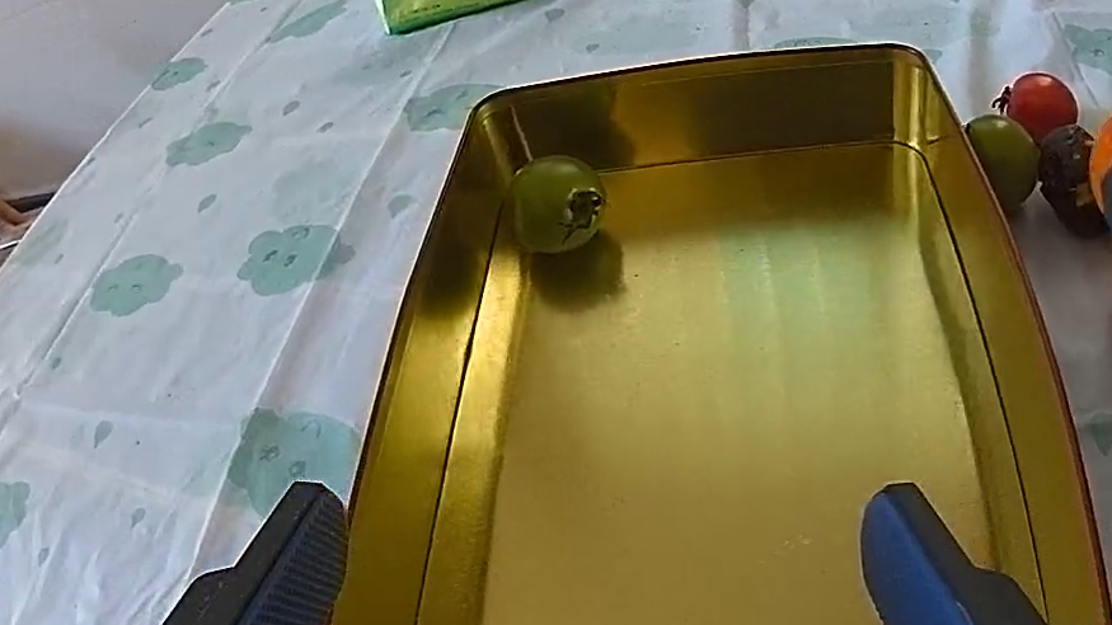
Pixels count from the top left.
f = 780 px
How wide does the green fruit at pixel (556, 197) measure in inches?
1.3 inches
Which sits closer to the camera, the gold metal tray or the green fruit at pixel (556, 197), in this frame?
the gold metal tray
